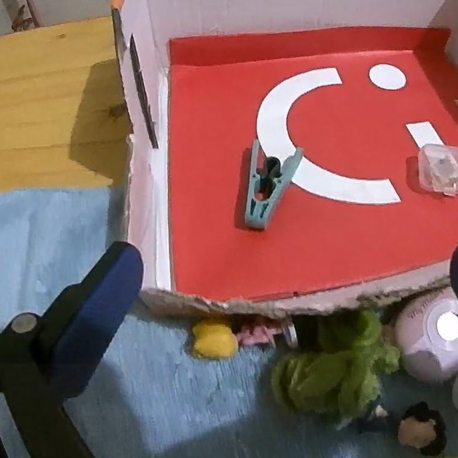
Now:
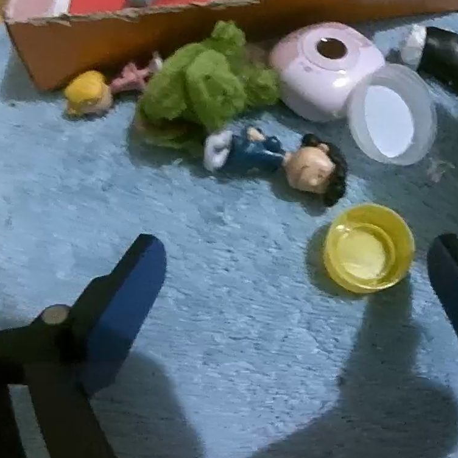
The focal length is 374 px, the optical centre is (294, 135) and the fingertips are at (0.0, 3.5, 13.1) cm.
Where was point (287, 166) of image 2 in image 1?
[400, 433]
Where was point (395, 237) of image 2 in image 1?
out of view
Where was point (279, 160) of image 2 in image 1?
[394, 428]
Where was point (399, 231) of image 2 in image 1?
out of view
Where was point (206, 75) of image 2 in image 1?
[355, 389]
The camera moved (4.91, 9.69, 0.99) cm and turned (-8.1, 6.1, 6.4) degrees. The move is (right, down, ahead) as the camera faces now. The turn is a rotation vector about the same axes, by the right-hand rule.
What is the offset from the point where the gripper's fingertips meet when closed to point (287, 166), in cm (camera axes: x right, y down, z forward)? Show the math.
Same point in image 1: (400, 433)
Lens distortion: too large to triangulate
Depth by eye ≈ 13.5 cm
Right of the camera = (x - centre x) · depth / focal length = (287 - 294) · 13.5 / 374 = -0.3 cm
Down from the camera = (y - centre y) · depth / focal length = (166 - 135) · 13.5 / 374 = 1.1 cm
Offset = (right, down, depth) - fingertips = (-0.3, 1.1, 13.5) - (0.0, 3.5, 13.1) = (-0.3, -2.4, 0.4) cm
Between the fingers? no
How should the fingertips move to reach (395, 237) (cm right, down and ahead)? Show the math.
Same point in image 1: out of view, so can't triangulate
Depth by eye ≈ 12.6 cm
Right of the camera ≈ 3.6 cm
Down from the camera ≈ 3.6 cm
Offset = (right, down, depth) - fingertips = (3.6, 3.6, 12.6) - (0.0, 3.5, 13.1) = (3.6, 0.1, -0.5) cm
Between the fingers? maybe
